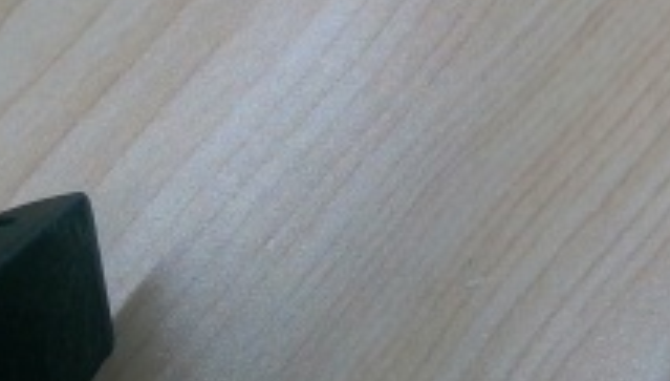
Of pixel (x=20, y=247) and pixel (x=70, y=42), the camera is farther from pixel (x=70, y=42).
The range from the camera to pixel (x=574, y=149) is 0.105 m.
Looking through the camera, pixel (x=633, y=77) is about 0.110 m away.
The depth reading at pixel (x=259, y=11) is 0.121 m.
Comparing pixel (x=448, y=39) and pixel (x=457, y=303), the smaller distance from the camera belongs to pixel (x=457, y=303).
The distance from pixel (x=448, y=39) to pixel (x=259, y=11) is 0.033 m.
